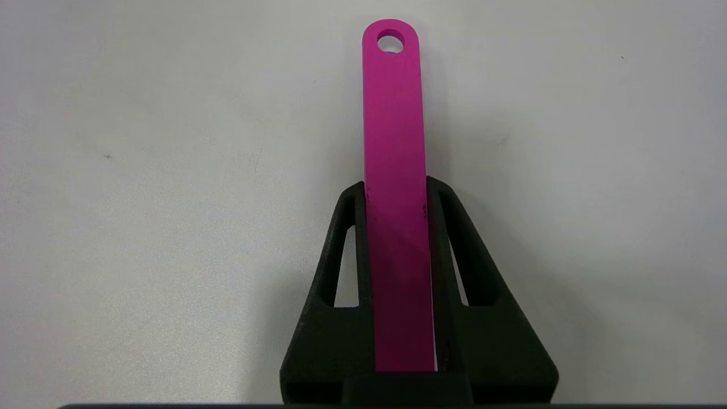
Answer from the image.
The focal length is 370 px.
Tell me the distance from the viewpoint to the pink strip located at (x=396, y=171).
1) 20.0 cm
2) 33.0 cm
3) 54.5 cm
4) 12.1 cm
4) 12.1 cm
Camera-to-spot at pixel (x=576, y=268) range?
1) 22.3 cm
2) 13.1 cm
2) 13.1 cm
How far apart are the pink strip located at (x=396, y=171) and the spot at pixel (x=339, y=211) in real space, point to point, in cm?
2.3 cm
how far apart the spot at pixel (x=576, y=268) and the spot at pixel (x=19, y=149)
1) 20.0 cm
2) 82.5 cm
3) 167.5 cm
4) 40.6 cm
1) 20.0 cm
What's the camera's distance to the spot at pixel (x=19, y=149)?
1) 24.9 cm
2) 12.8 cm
2) 12.8 cm
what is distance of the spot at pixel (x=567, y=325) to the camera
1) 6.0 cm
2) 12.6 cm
2) 12.6 cm
